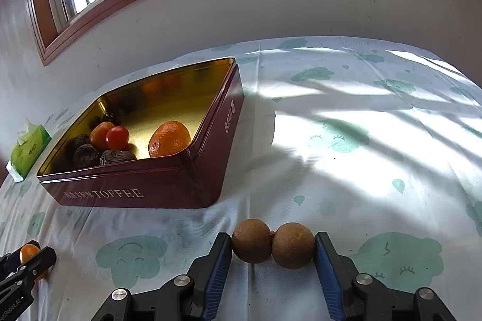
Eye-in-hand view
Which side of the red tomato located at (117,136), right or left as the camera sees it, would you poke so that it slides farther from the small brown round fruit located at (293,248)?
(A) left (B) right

(B)

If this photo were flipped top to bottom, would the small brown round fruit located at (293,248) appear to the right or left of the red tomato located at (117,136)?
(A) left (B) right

(B)

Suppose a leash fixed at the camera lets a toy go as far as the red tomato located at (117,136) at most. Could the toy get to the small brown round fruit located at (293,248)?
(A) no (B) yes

(B)

